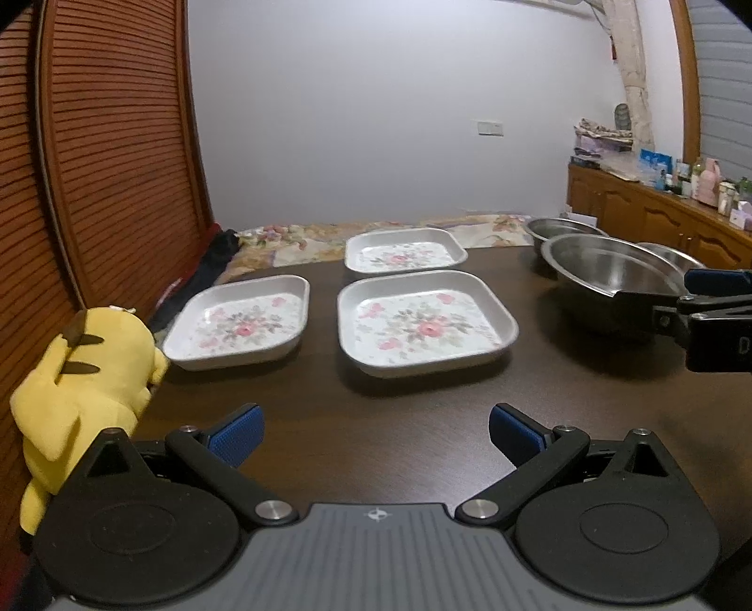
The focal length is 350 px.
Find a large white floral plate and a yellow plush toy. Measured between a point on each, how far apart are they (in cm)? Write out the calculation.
Large white floral plate: at (419, 323), depth ≈ 30.8 cm
Yellow plush toy: at (87, 385), depth ≈ 46.0 cm
Difference across the image ≈ 57.4 cm
Depth difference = 46.0 − 30.8 = 15.2 cm
Total distance = √(difference across the image² + depth difference²) = √(57.4² + 15.2²) = 59.4 cm
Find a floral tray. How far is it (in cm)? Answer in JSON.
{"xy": [379, 253], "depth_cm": 50.1}
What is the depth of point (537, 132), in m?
1.894
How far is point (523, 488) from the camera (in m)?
0.067
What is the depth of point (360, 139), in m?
1.939
